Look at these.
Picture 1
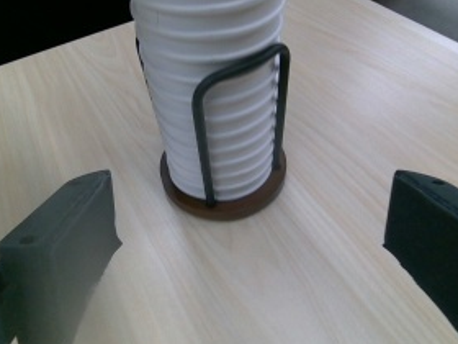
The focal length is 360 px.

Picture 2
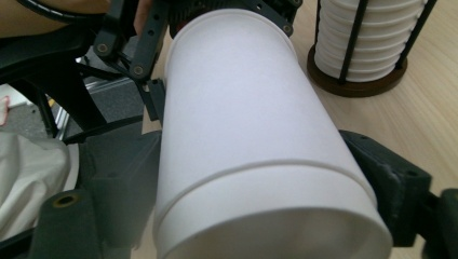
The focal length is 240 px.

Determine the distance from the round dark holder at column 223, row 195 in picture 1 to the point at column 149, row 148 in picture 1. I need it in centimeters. 10.5 centimeters.
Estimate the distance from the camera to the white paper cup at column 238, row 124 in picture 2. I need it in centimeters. 6.4 centimeters.
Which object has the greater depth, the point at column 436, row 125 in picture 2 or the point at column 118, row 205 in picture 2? The point at column 436, row 125 in picture 2.
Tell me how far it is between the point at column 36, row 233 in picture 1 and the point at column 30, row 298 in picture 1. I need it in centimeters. 1.2 centimeters.
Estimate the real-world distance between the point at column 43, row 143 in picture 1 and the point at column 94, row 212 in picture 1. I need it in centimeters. 31.1 centimeters.
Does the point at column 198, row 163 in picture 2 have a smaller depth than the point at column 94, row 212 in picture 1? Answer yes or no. Yes.
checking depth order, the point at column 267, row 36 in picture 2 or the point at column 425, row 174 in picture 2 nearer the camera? The point at column 425, row 174 in picture 2.
